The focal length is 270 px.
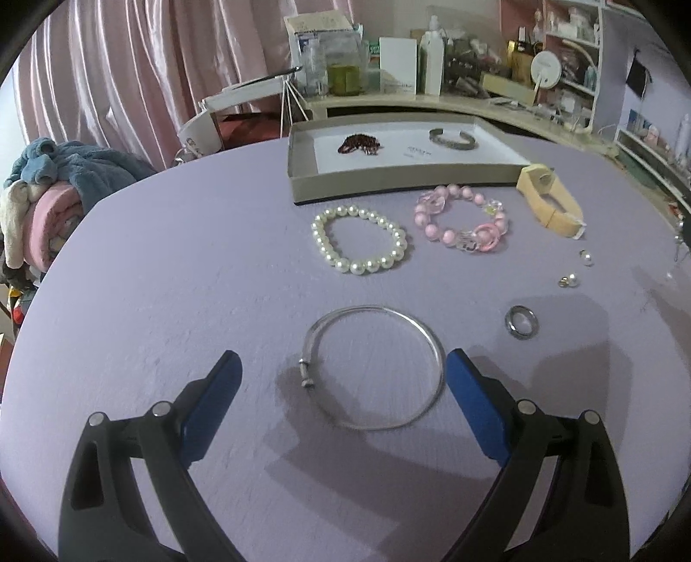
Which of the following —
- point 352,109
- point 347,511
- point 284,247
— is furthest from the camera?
point 352,109

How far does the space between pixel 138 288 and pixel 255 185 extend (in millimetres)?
159

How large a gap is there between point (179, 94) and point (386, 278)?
3.399ft

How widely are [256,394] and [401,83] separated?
82.8cm

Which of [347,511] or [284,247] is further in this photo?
[284,247]

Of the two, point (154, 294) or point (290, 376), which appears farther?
point (154, 294)

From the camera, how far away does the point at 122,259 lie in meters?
0.21

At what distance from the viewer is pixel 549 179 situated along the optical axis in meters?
0.20

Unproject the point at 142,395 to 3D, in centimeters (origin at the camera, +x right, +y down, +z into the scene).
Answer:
(-12.6, 7.1, 11.8)

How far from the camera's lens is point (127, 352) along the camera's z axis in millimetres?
138

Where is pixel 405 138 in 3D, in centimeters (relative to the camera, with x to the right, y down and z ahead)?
(8.3, -19.6, 31.9)

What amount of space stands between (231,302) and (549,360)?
200 millimetres

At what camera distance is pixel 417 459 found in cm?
9.6

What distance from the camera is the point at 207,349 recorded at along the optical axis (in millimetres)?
139

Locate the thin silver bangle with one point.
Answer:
[373,367]

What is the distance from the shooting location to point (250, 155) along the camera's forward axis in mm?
326

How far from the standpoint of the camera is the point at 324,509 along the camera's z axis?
0.08 m

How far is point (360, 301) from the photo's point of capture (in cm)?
15.5
